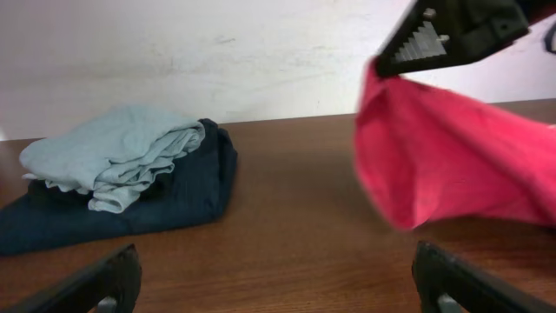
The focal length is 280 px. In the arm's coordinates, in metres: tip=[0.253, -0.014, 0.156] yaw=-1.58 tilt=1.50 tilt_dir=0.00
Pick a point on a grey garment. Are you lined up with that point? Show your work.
Grey garment: at (107, 159)
Where the gripper would land, going straight down: below the image
Gap right in the image ≈ -0.200 m
Gap up in the image ≈ 0.209 m
Image right, in the arm's axes = (cos(yaw), sin(yaw)) = (cos(-1.58), sin(-1.58)) = (-0.009, -1.000)
Image up, in the arm's axes = (-sin(yaw), cos(yaw)) = (1.000, -0.009)
Move = gap right * image right + gap up * image up = -0.200 * (-0.009, -1.000) + 0.209 * (1.000, -0.009) = (0.211, 0.198) m
Goal = tip + move = (0.253, -0.014) + (0.211, 0.198) = (0.464, 0.184) m
Distance to move = sqrt(0.211^2 + 0.198^2) = 0.289 m
Lined up (within 0.02 m)? 0.289 >= 0.02, so no
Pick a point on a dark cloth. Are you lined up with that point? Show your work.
Dark cloth: at (47, 222)
Where the gripper would land, going straight down: below the image
Gap right in the image ≈ -0.266 m
Gap up in the image ≈ 0.167 m
Image right, in the arm's axes = (cos(yaw), sin(yaw)) = (cos(-1.58), sin(-1.58)) = (-0.009, -1.000)
Image up, in the arm's axes = (-sin(yaw), cos(yaw)) = (1.000, -0.009)
Move = gap right * image right + gap up * image up = -0.266 * (-0.009, -1.000) + 0.167 * (1.000, -0.009) = (0.169, 0.264) m
Goal = tip + move = (0.253, -0.014) + (0.169, 0.264) = (0.422, 0.250) m
Distance to move = sqrt(0.169^2 + 0.264^2) = 0.313 m
Lined up (within 0.02 m)? 0.313 >= 0.02, so no
